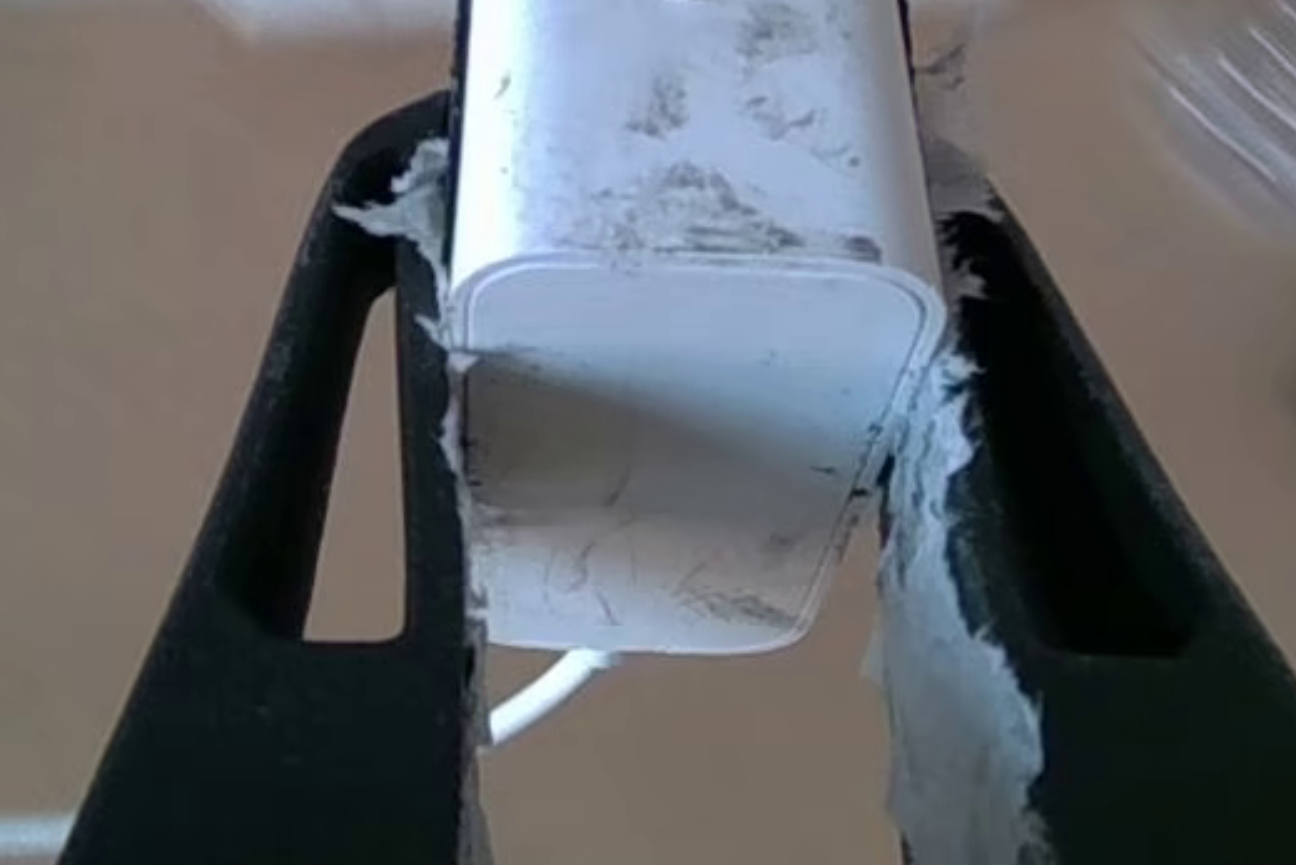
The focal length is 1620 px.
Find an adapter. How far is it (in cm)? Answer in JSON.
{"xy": [674, 61], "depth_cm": 10.0}
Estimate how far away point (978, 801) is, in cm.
8.0
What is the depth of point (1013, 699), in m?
0.078
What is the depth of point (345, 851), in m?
0.071
